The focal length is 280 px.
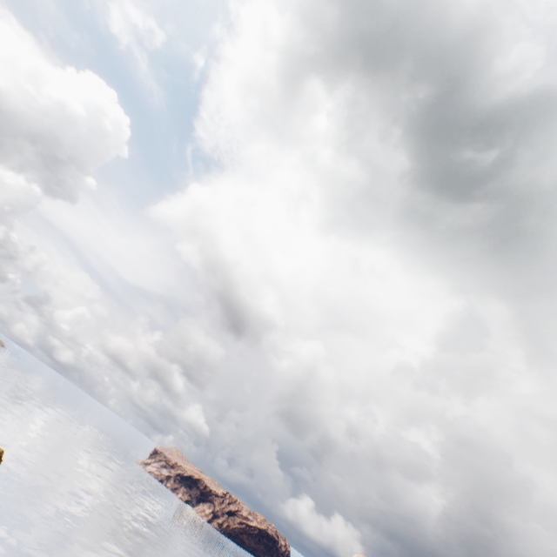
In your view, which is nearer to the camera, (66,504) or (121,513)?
(66,504)

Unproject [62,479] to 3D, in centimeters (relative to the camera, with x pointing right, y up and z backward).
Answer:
(-5611, -5204, -7225)

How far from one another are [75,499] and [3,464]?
1829cm

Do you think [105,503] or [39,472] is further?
[105,503]

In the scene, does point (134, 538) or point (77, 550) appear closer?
point (77, 550)

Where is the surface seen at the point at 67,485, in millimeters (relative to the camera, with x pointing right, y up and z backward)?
(-53805, -52695, -71000)

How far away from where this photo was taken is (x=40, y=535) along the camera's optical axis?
4634 centimetres

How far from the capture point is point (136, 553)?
6253 cm

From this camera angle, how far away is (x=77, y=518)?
2345 inches

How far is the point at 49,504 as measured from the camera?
57.0 metres

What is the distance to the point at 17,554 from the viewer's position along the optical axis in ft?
129

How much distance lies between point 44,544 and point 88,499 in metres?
32.1

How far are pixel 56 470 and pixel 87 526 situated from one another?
24.3 meters

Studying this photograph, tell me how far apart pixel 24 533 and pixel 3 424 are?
52.0 m

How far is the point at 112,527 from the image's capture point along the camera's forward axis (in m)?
66.4

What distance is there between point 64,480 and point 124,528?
1991 centimetres

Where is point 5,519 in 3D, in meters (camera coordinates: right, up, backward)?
(-43.41, -38.29, -44.31)

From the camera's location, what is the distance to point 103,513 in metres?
69.9

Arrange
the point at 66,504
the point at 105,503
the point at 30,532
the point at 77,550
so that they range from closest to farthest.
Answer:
1. the point at 30,532
2. the point at 77,550
3. the point at 66,504
4. the point at 105,503

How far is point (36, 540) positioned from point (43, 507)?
1227 centimetres

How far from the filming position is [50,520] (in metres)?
52.0

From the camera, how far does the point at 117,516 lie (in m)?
74.4

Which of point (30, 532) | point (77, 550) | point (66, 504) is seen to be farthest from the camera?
point (66, 504)
